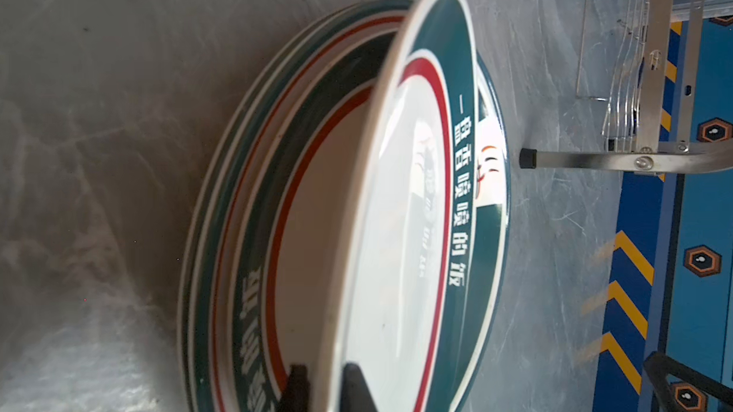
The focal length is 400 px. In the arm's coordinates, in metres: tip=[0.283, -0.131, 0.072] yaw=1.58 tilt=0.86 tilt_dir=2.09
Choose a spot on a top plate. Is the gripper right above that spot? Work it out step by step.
Top plate: pixel (402, 243)
Spot straight below the gripper: (261, 342)
Offset right in the picture ≈ 0.073 m
Offset up in the picture ≈ 0.012 m
Picture right, in the arm's axes = (cos(yaw), sin(yaw)) = (cos(1.58), sin(1.58)) = (-0.009, 1.000)
Picture up, in the arm's axes = (-sin(yaw), cos(yaw)) = (-1.000, -0.009)
Move = offset right × picture right + offset up × picture up = 0.073 × (-0.009, 1.000) + 0.012 × (-1.000, -0.009) = (-0.013, 0.073) m
New position = tip + move = (0.283, -0.131) + (-0.013, 0.073) = (0.270, -0.058) m
Length of the move = √((-0.013)² + 0.073²) = 0.074 m
Lined up (within 0.02 m)? 0.074 ≥ 0.02, so no
